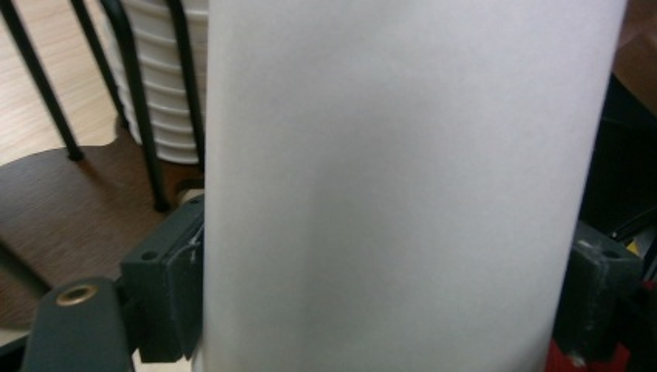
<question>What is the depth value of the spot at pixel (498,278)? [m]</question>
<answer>The camera is 0.057 m from the spot at pixel (498,278).</answer>
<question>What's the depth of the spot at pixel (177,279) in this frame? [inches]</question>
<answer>It's about 2.6 in away.</answer>
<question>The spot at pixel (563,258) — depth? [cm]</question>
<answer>Around 6.4 cm.</answer>
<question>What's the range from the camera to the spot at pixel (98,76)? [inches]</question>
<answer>I'd say 10.5 in.</answer>
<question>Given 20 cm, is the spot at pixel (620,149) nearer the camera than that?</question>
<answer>no</answer>
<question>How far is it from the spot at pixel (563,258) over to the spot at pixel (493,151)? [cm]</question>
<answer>Somewhere around 2.8 cm.</answer>
